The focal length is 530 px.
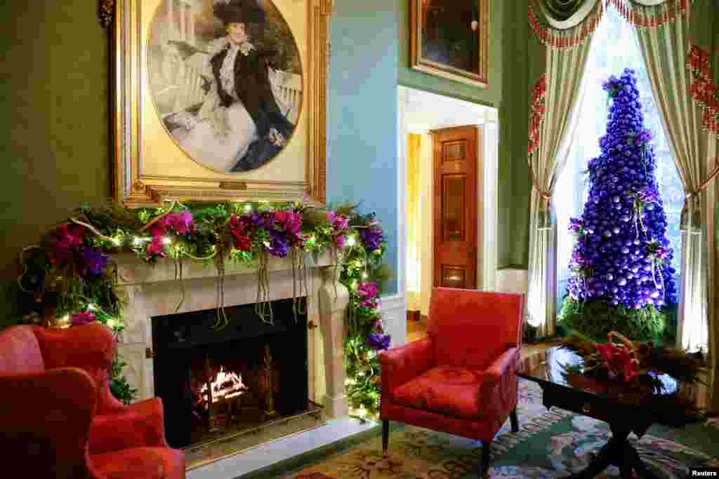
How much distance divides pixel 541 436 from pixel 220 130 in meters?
2.79

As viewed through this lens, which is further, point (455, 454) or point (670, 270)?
point (670, 270)

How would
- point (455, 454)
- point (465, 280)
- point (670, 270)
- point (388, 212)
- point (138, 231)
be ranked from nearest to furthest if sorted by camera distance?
point (138, 231) → point (455, 454) → point (388, 212) → point (670, 270) → point (465, 280)

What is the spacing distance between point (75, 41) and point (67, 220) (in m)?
0.91

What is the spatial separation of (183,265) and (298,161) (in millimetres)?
1093

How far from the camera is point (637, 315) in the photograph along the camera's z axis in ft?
15.8

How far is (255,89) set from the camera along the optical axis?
3293 mm

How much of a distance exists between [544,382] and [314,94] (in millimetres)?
2310

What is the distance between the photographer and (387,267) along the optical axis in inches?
161

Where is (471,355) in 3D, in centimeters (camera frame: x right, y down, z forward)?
(73, 76, 342)

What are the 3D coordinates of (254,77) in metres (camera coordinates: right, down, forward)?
(-0.66, -1.01, 3.28)

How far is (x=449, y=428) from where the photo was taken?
114 inches

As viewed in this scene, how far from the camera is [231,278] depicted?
316cm

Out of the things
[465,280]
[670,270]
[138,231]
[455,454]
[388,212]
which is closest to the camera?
[138,231]

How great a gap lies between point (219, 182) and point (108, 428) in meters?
1.49

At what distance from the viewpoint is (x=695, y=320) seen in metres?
4.53

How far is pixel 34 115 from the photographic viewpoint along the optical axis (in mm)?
2547

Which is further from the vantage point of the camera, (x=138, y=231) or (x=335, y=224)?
(x=335, y=224)

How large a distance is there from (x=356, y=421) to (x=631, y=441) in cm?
175

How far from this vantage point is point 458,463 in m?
3.02

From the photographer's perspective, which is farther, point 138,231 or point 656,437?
point 656,437

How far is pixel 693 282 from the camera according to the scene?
14.9 feet

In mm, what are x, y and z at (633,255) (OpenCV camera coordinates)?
(2527, 149, 4840)
